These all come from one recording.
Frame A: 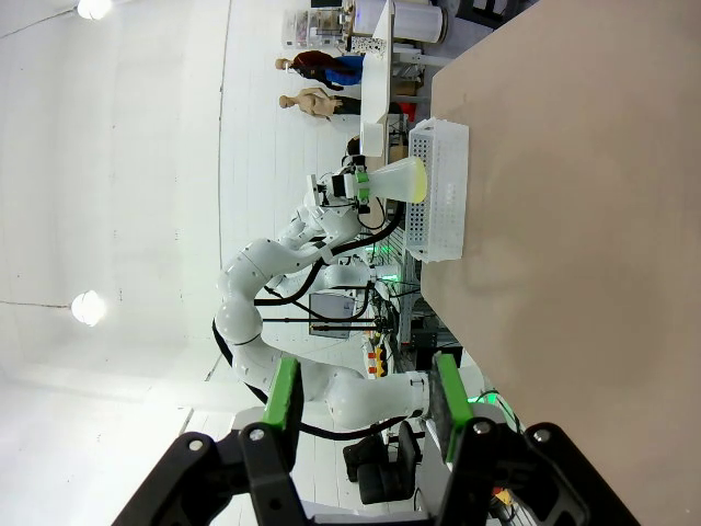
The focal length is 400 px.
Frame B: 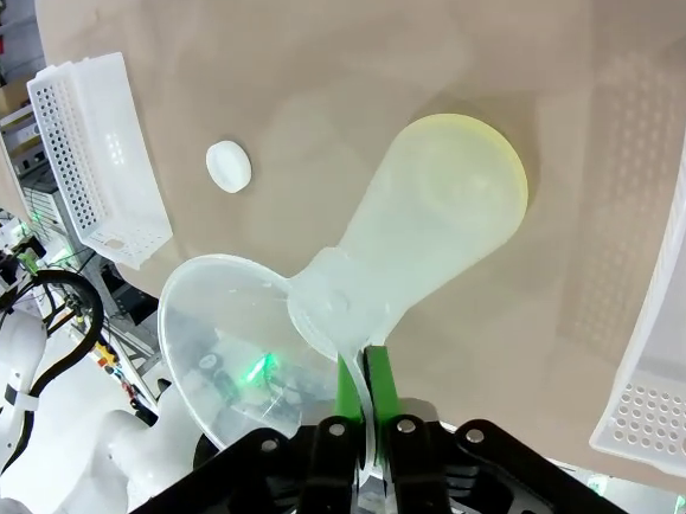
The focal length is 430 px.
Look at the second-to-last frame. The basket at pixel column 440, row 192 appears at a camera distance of 75.4 cm.
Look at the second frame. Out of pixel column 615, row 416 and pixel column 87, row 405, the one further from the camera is pixel column 87, row 405.
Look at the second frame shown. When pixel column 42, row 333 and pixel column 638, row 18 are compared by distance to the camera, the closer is pixel column 638, row 18.
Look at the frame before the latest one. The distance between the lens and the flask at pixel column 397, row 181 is 82.4 cm.
